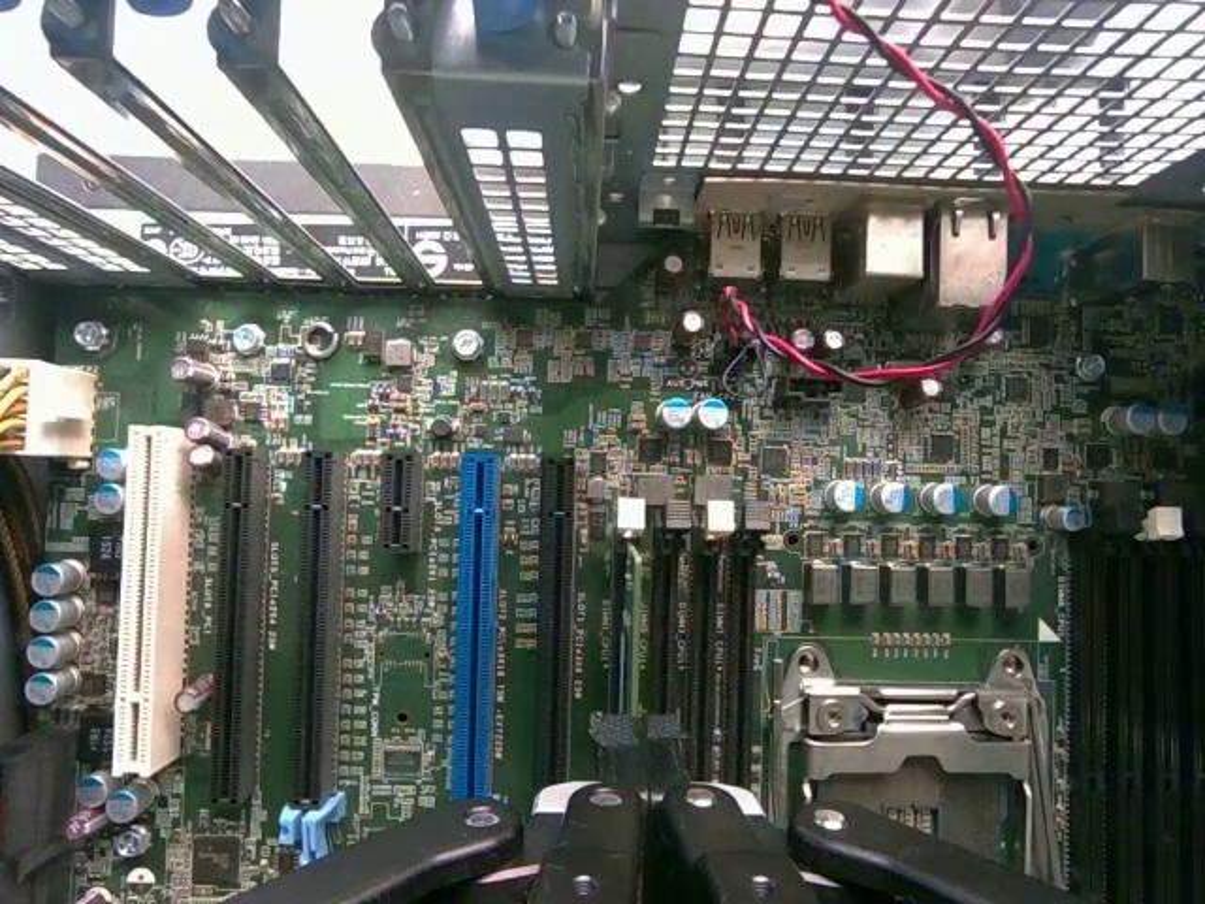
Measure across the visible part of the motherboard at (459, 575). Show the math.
Physical size ≈ 26.6 cm
Opposite edges: (79, 586), (1071, 559)
Size in pixels = sqrt((1071 - 79)^2 + (586 - 559)^2) = 992 px
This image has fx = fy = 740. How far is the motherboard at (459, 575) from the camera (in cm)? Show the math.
Distance = focal length * physical size / size in pixels = 740 * 26.6 / 992 = 19.8 cm
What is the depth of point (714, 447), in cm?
20.0
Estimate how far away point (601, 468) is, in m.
0.199
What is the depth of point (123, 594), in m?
0.181
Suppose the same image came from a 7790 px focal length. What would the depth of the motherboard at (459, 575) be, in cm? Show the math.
Distance = focal length * physical size / size in pixels = 7790 * 26.6 / 992 = 208.9 cm
